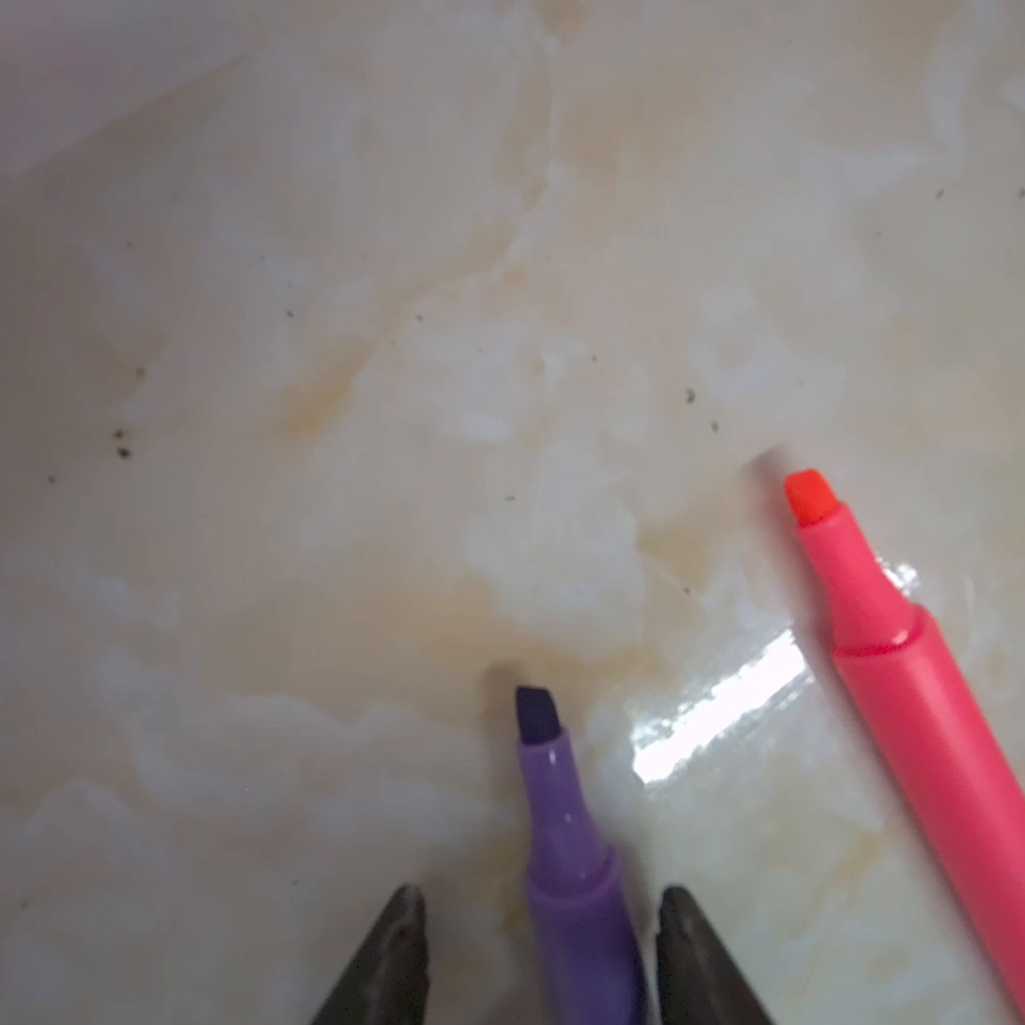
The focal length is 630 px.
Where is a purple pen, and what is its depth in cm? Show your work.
Pixel: (583, 929)
Edge pixels: (530, 918), (623, 898)
Size in the image = sqrt((623 - 530)^2 + (918 - 898)^2) = 95 px
Physical size: about 1.3 cm
Distance from the camera = focal length * physical size / size in the image = 630 * 1.3 / 95 = 8.6 cm
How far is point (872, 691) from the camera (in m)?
0.094
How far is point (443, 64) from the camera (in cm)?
9.0
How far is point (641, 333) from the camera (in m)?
0.095
